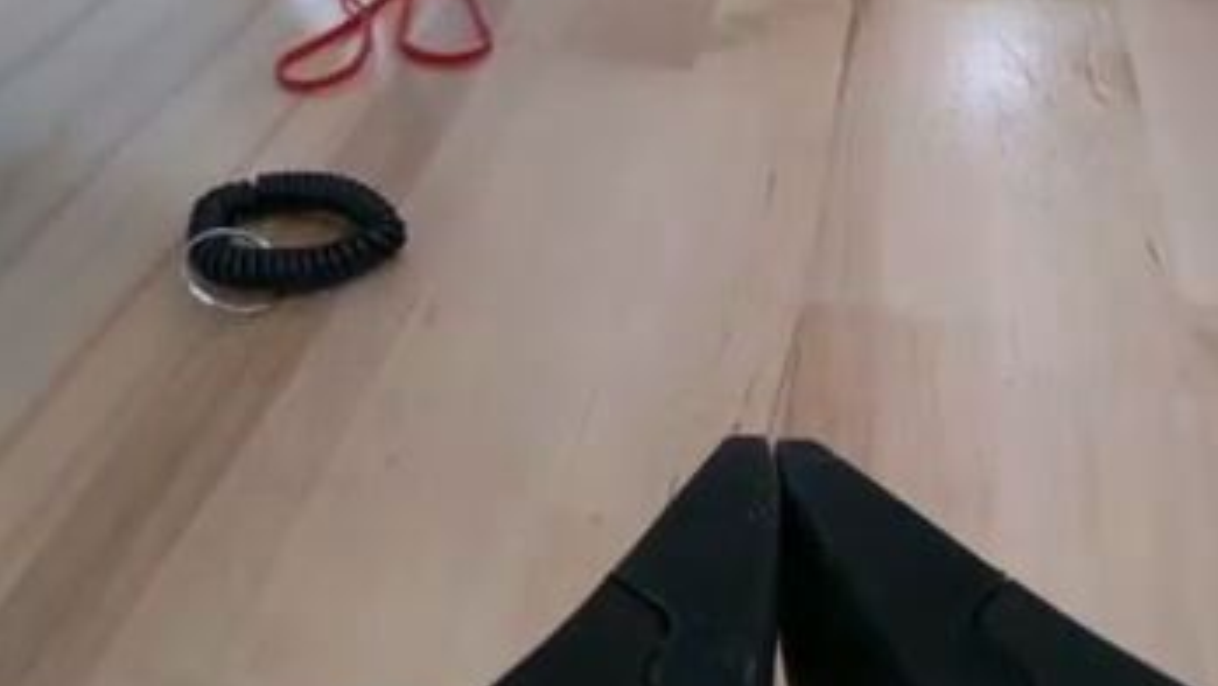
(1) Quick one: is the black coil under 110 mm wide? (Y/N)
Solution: Y
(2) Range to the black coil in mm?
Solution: 273
